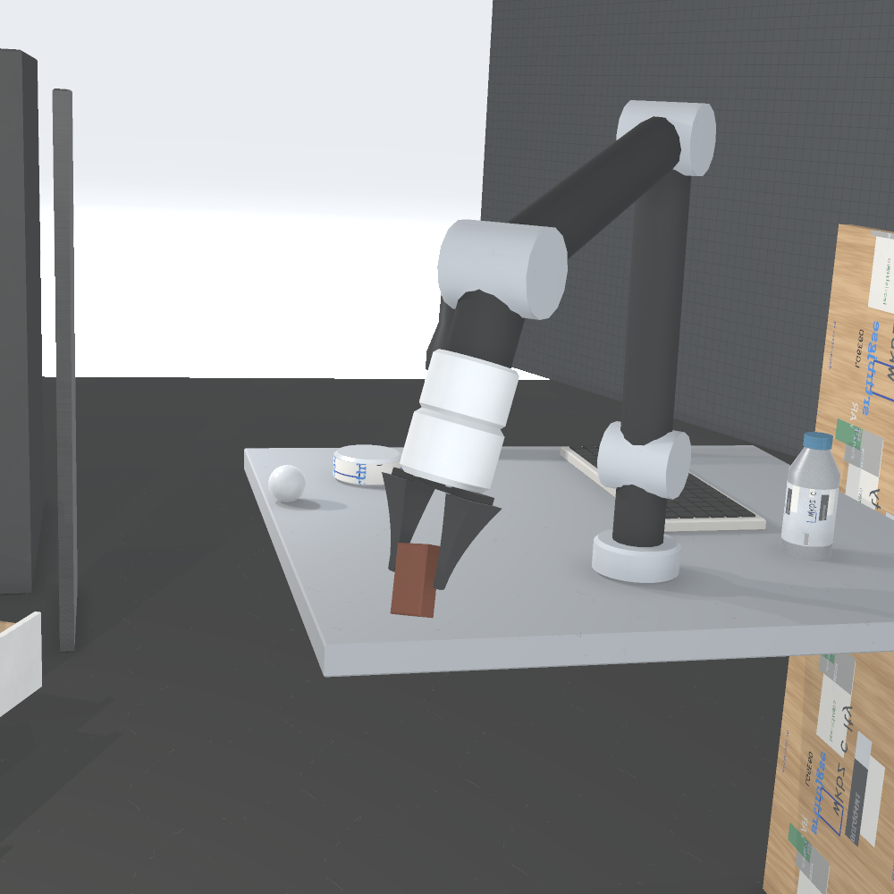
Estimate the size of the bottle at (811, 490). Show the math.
True size: about 13.8 cm
Edges: (804, 559), (818, 432)
Size in pixels = sqrt((818 - 804)^2 + (559 - 432)^2) = 128 px
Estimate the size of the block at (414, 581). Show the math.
True size: about 5.2 cm
Edges: (411, 615), (419, 544)
Size in pixels = sqrt((419 - 411)^2 + (615 - 544)^2) = 71 px
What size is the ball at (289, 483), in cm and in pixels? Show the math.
True size: about 4.2 cm
Edges: (268, 483), (305, 483)
Size in pixels = 305 - 268 = 37 px
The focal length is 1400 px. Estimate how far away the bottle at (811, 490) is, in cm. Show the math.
Depth = focal length * true size / size in pixels = 1400 * 13.8 / 128 = 150.9 cm
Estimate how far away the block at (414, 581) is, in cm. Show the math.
Depth = focal length * true size / size in pixels = 1400 * 5.2 / 71 = 102.5 cm
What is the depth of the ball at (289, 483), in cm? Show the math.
Depth = focal length * true size / size in pixels = 1400 * 4.2 / 37 = 158.9 cm
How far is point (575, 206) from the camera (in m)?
1.09
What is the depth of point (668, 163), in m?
1.25
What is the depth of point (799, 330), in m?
5.18
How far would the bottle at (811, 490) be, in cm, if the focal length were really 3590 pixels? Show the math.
Depth = focal length * true size / size in pixels = 3590 * 13.8 / 128 = 387.0 cm
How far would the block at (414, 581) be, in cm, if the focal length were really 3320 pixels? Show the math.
Depth = focal length * true size / size in pixels = 3320 * 5.2 / 71 = 243.2 cm
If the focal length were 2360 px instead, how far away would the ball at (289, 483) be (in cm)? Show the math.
Depth = focal length * true size / size in pixels = 2360 * 4.2 / 37 = 267.9 cm
